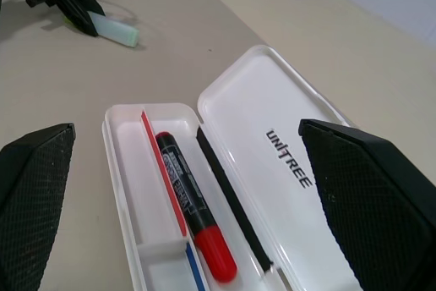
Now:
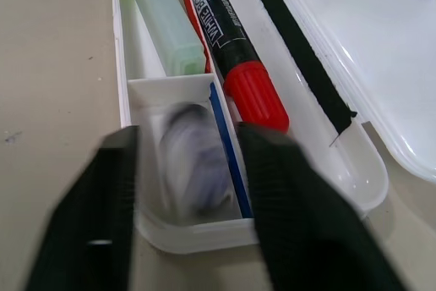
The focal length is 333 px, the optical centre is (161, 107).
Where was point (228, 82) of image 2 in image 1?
[197, 240]
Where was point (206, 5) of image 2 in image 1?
[178, 178]
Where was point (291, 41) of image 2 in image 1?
[232, 202]
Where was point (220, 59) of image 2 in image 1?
[191, 222]
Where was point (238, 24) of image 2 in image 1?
[200, 195]
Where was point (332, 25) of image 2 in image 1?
[256, 195]
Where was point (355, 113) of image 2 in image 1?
[272, 262]
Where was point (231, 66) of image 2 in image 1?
[199, 229]
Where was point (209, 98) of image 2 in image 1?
[185, 251]
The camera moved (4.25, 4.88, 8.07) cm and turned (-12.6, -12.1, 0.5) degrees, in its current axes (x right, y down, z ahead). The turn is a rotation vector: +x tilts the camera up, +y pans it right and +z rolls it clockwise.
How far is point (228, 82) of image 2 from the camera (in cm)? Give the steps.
In image 1: (197, 240)
Lens distortion: small
Corrected for the turn = (197, 240) rotated by (12.6, 12.1, -0.5) degrees = (267, 164)
Disparity in y = 164 - 82 = 82 px
Pixels from centre = 164 - 107 = 57 px
Depth = (focal length × move down - pixels from centre × move ahead) / disparity = (333 × 4.88 - 57 × 8.07) / 82 = (1625.04 - 459.99) / 82 = 1165.05 / 82 = 14.2 cm
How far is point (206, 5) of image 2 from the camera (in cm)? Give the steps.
In image 1: (178, 178)
Lens distortion: small
Corrected for the turn = (178, 178) rotated by (12.6, 12.1, -0.5) degrees = (250, 104)
Disparity in y = 104 - 5 = 99 px
Pixels from centre = 104 - 107 = -3 px
Depth = (focal length × move down - pixels from centre × move ahead) / disparity = (333 × 4.88 - (-3) × 8.07) / 99 = (1625.04 - (-24.21)) / 99 = 1649.25 / 99 = 16.7 cm
